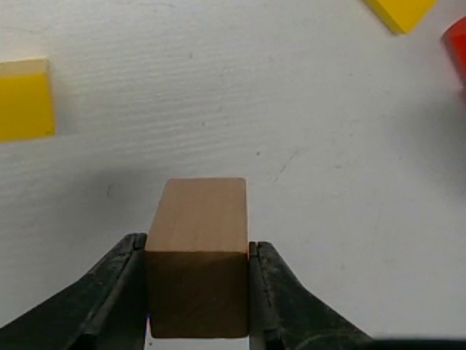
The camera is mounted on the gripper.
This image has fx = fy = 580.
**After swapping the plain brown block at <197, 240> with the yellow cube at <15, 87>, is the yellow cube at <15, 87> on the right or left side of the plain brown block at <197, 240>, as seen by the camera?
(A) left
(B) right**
B

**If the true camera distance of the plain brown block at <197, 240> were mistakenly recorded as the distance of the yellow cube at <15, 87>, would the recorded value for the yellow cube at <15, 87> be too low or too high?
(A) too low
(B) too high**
A

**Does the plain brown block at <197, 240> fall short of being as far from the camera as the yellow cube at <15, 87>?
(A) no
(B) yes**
B

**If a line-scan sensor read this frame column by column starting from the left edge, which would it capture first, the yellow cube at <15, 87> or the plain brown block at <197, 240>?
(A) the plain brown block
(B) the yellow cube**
B

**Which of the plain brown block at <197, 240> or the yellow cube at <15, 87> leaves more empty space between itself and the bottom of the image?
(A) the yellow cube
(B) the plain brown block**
A

